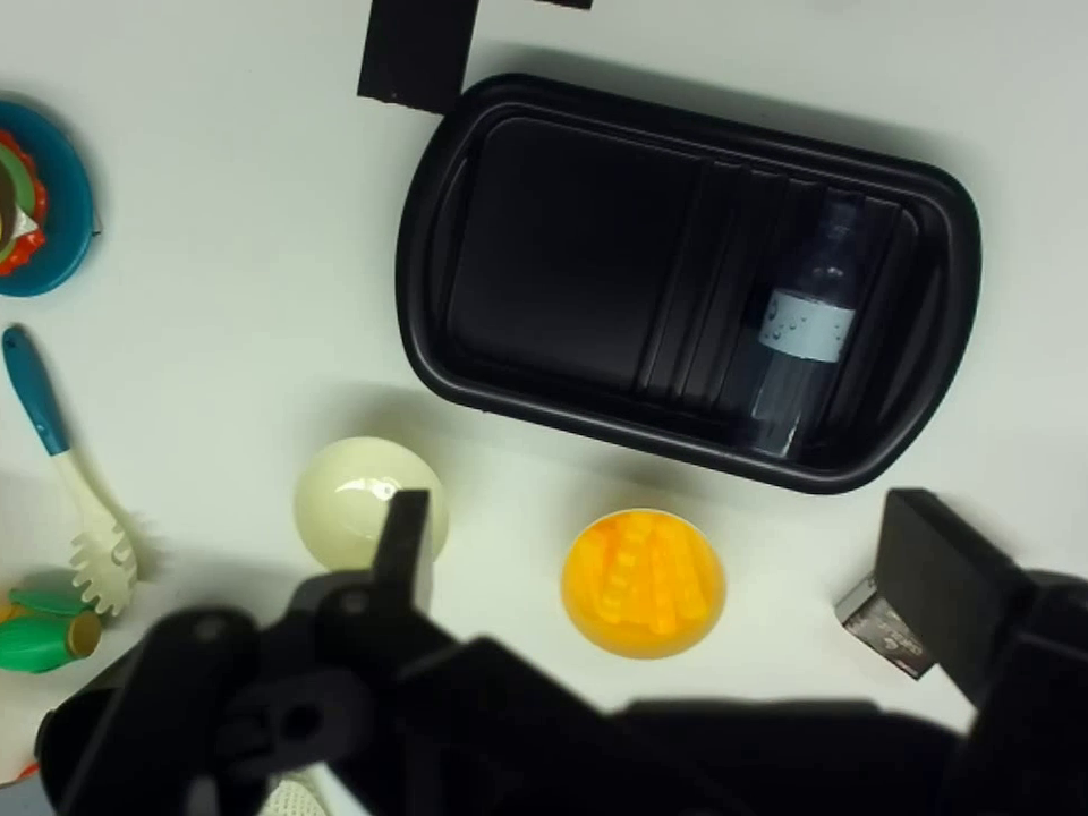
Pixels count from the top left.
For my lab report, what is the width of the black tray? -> Around 15.4 centimeters
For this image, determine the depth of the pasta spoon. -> Around 46.3 centimeters
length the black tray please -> Around 25.8 centimeters
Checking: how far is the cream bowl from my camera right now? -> Around 44.5 centimeters
